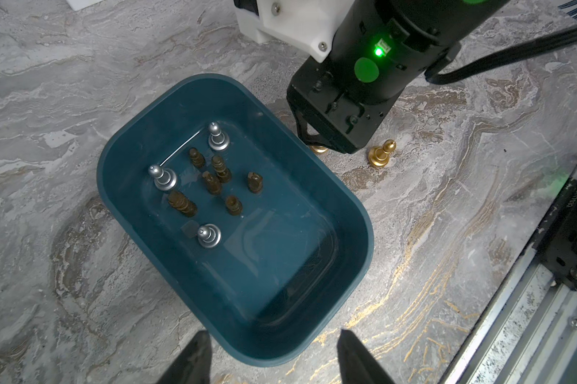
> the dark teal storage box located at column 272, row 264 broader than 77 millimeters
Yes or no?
Yes
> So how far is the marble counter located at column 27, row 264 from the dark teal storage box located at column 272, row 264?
257 millimeters
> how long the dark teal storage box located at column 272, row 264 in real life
241 millimeters
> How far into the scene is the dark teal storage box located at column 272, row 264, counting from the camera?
264 millimeters
